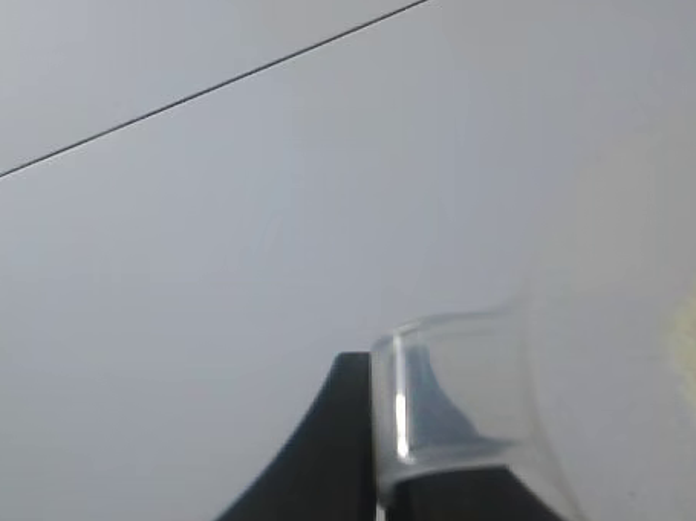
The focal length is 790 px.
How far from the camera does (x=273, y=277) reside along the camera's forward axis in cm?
41.4

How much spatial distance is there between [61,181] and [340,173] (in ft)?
0.482

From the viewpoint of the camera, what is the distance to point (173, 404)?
0.406 m

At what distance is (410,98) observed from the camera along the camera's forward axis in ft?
1.415

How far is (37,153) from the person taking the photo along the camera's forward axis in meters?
0.434

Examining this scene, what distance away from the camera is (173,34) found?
0.441 m

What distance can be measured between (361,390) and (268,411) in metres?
0.306

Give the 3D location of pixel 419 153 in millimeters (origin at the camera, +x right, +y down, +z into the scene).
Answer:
(39, -58, 426)

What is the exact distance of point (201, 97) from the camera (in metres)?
0.433

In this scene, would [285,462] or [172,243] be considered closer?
[285,462]

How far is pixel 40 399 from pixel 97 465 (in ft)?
0.144

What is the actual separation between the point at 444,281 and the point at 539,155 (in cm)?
9.0

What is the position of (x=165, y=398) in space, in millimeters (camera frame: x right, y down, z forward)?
(-91, 68, 406)

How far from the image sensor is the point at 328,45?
436mm

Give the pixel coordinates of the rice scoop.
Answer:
(465, 396)

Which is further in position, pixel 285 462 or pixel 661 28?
pixel 661 28

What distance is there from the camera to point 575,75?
43.6 centimetres
